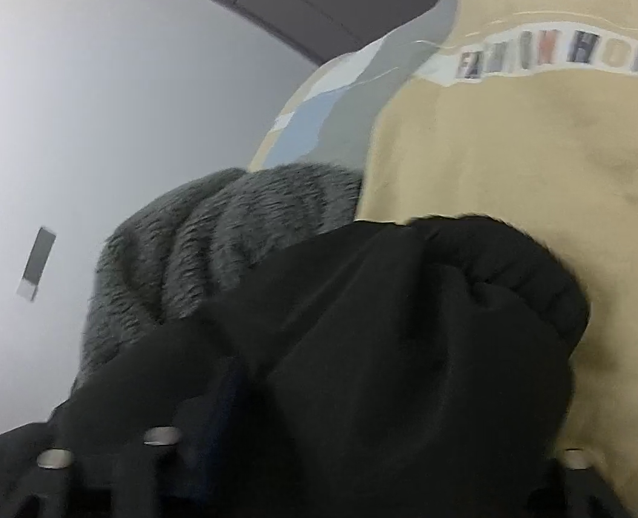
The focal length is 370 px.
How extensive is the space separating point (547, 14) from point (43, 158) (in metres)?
1.652

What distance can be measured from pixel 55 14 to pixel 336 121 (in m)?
1.622

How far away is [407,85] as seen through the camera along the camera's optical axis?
213 mm

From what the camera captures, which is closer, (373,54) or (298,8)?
(373,54)

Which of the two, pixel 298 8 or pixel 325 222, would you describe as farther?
pixel 298 8

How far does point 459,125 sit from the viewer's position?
0.152m

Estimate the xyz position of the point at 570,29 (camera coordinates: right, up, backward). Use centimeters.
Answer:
(10.5, 9.7, -10.6)

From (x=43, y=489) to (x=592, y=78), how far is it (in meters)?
0.196

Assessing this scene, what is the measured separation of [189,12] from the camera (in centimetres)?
122.8

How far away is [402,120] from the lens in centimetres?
19.6

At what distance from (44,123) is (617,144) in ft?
5.566

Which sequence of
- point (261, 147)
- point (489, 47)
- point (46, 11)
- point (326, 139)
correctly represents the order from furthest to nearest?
point (46, 11)
point (261, 147)
point (326, 139)
point (489, 47)

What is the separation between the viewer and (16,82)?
3.424ft

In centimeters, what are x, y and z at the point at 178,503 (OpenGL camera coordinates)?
(-2.9, -5.1, -6.1)

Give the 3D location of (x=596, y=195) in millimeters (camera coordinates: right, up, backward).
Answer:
(80, 19, -83)

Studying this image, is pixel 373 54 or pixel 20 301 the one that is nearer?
pixel 373 54

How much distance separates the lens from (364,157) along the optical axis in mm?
244

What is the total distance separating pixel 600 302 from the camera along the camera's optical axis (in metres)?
0.075

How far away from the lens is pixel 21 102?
1.077m

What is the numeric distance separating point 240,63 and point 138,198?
2.261 feet

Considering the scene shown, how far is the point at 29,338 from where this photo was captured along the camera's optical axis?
128.3cm

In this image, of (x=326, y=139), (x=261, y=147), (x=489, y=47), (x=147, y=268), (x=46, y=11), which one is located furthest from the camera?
(x=46, y=11)

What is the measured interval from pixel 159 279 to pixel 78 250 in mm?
1438
